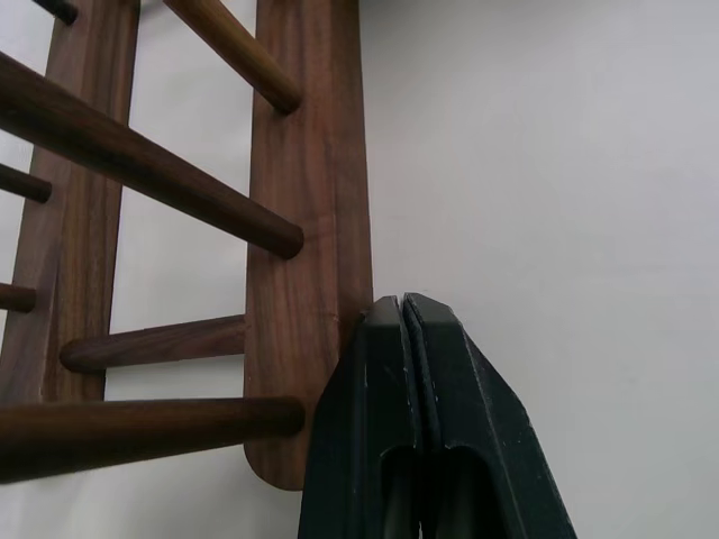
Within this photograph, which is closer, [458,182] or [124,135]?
[124,135]

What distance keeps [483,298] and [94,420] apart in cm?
8.0

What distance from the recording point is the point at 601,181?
0.326 ft

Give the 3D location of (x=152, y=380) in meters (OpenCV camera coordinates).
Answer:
(-0.066, 0.035, 0.139)

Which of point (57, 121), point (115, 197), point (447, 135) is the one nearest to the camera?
point (57, 121)

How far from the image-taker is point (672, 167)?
9.4 cm

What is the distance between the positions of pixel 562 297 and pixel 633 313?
0.046 feet

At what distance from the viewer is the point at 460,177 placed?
0.369 feet

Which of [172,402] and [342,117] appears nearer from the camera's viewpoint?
[172,402]

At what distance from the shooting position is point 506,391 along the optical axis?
0.218 ft

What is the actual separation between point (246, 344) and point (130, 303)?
2.95 inches

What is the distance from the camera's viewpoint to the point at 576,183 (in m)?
0.101

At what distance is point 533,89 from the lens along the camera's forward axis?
4.30 inches

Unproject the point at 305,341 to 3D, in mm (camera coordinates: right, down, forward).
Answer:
(-12, 16, 97)

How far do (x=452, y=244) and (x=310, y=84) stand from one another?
0.054m

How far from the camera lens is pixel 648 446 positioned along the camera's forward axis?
0.280ft

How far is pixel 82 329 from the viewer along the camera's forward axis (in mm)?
150

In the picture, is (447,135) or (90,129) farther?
(447,135)

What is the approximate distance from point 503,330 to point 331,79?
74 millimetres

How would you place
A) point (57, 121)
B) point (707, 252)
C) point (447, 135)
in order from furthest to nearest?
point (447, 135)
point (707, 252)
point (57, 121)

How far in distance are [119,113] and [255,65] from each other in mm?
112

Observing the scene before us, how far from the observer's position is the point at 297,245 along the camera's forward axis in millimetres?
100

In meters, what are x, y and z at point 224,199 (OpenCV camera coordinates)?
(-0.025, -0.013, 0.081)
